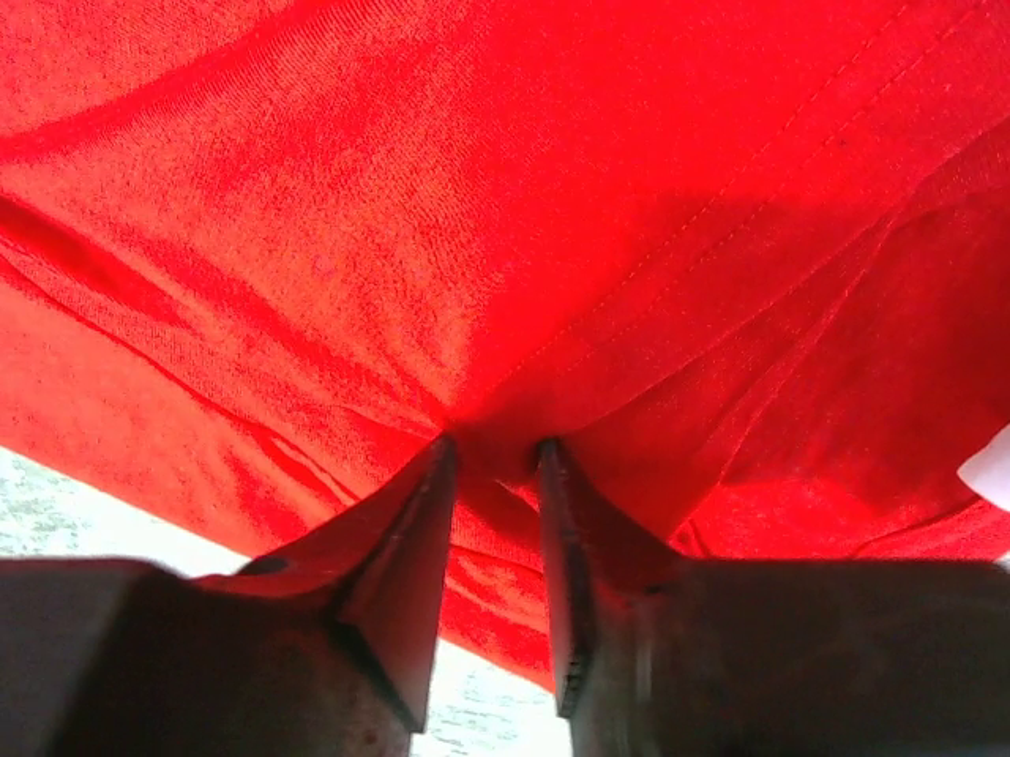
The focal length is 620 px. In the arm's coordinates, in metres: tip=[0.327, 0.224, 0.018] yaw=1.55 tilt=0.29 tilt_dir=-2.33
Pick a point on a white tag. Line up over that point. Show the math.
White tag: pixel (987, 472)
Spot straight below the gripper: (495, 452)
Gap right in the image ≈ 0.087 m
Gap up in the image ≈ 0.033 m, after correcting for the viewing angle (in raw pixels, the point is below the landing spot)
Image right, in the arm's axes = (cos(yaw), sin(yaw)) = (cos(1.55), sin(1.55)) = (0.021, 1.000)
Image up, in the arm's axes = (-sin(yaw), cos(yaw)) = (-1.000, 0.021)
Move = gap right × image right + gap up × image up = 0.087 × (0.021, 1.000) + 0.033 × (-1.000, 0.021) = (-0.031, 0.088) m
Goal = tip + move = (0.327, 0.224) + (-0.031, 0.088) = (0.296, 0.312) m
Length of the move = √((-0.031)² + 0.088²) = 0.093 m
Already lined up (within 0.02 m)? 0.093 ≥ 0.02, so no
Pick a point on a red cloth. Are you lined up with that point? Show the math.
Red cloth: pixel (688, 237)
Spot straight below the gripper: (495, 452)
Gap right in the image ≈ 0.036 m
Gap up in the image ≈ 0.061 m
Image right, in the arm's axes = (cos(yaw), sin(yaw)) = (cos(1.55), sin(1.55)) = (0.021, 1.000)
Image up, in the arm's axes = (-sin(yaw), cos(yaw)) = (-1.000, 0.021)
Move = gap right × image right + gap up × image up = 0.036 × (0.021, 1.000) + 0.061 × (-1.000, 0.021) = (-0.060, 0.037) m
Goal = tip + move = (0.327, 0.224) + (-0.060, 0.037) = (0.267, 0.261) m
Length of the move = √((-0.060)² + 0.037²) = 0.070 m
Lined up (within 0.02 m)? 0.070 ≥ 0.02, so no
